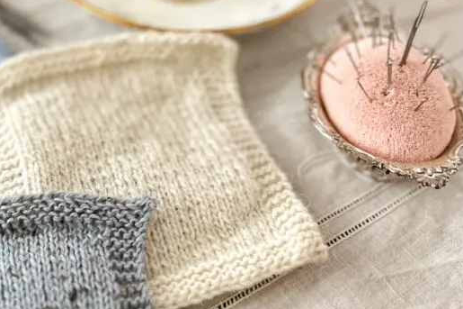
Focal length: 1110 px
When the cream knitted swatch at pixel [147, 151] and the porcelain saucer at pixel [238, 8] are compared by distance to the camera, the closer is the cream knitted swatch.
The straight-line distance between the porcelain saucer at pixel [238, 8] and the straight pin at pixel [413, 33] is 3.8 inches.
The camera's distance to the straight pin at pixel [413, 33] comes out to 16.3 inches.
